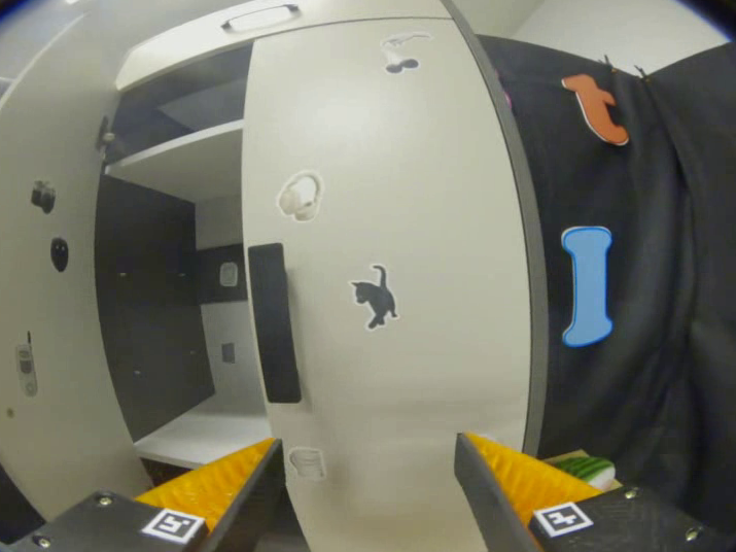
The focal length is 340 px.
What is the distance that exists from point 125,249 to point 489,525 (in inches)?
20.33

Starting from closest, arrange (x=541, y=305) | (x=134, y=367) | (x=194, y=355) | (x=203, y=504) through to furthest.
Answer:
1. (x=203, y=504)
2. (x=541, y=305)
3. (x=134, y=367)
4. (x=194, y=355)

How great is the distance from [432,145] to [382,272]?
137mm

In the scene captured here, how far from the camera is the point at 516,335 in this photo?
0.259 metres

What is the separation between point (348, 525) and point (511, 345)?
11.23 inches

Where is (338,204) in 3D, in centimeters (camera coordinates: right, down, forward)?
(-2.5, -6.9, 27.2)

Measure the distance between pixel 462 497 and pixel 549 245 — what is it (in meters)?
0.580

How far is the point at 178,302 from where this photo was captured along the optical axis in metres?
0.506

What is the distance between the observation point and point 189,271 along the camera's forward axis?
0.554 m

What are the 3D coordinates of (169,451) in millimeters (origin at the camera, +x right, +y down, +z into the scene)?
(-268, 258, 319)

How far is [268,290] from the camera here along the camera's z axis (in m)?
0.240

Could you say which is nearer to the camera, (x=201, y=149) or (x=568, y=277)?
(x=201, y=149)

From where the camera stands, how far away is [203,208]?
23.60 inches

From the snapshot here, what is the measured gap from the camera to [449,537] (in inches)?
9.93

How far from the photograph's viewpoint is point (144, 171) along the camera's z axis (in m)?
0.374

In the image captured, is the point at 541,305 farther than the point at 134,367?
No

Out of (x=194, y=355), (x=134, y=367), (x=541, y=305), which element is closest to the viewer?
(x=541, y=305)

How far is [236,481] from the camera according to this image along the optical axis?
9.2cm

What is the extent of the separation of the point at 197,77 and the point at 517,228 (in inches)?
19.94

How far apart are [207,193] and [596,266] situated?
2.715 feet

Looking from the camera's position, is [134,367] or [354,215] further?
[134,367]

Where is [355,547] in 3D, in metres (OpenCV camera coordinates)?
(-0.014, 0.362, 0.261)

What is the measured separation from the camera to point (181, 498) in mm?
73
